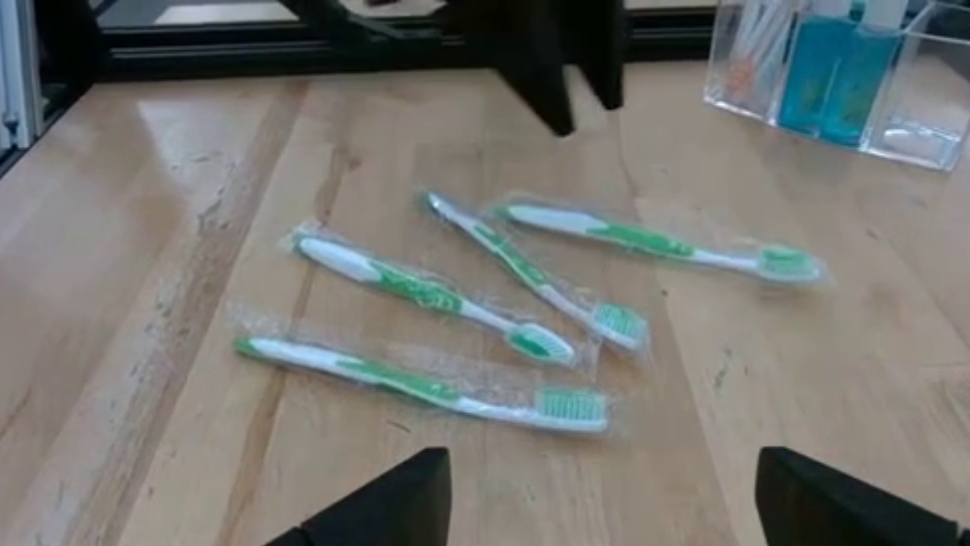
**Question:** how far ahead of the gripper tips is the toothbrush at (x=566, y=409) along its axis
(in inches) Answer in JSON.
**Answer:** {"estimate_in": 6.2}

